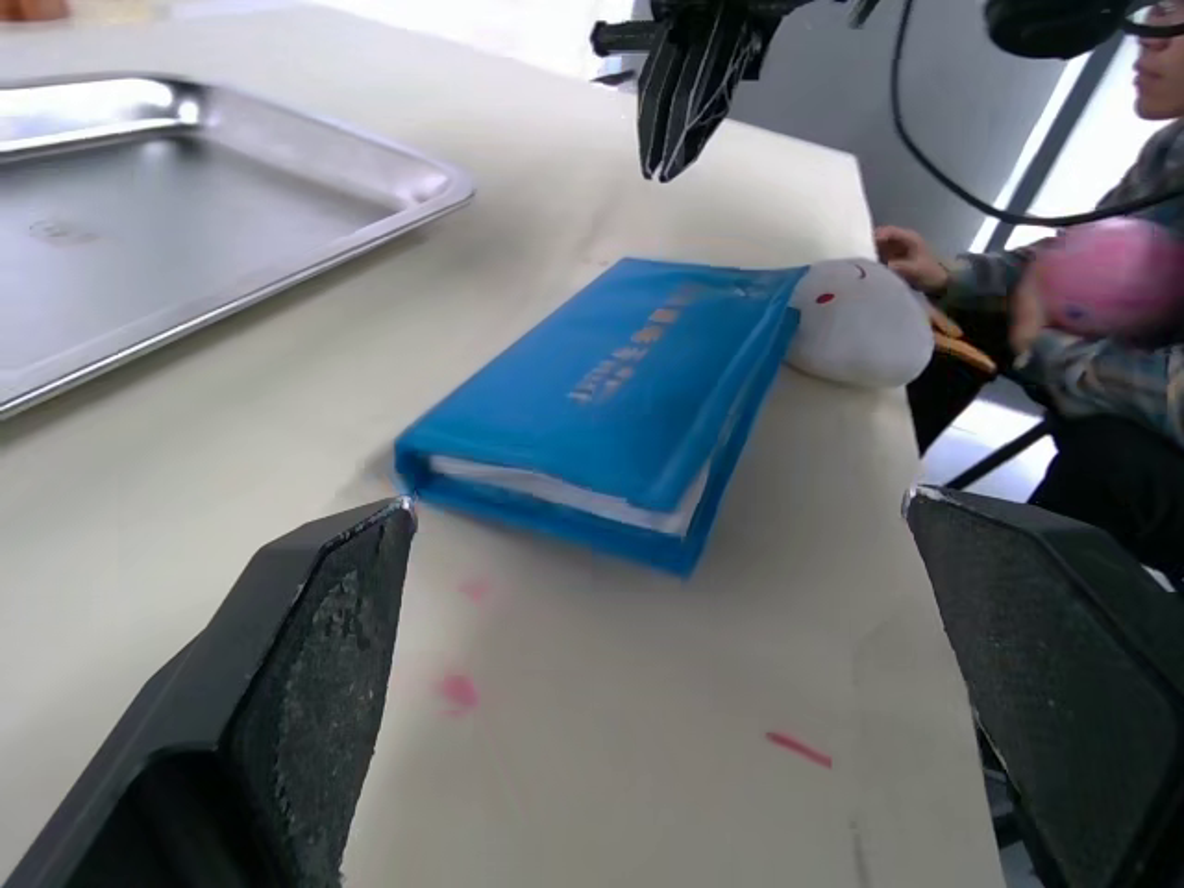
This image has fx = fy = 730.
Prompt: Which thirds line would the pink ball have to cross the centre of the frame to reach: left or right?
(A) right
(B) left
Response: (B) left

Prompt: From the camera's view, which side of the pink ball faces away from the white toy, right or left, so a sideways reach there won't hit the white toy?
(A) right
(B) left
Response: (A) right

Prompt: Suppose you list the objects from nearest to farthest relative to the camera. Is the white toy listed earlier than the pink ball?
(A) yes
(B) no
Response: (A) yes

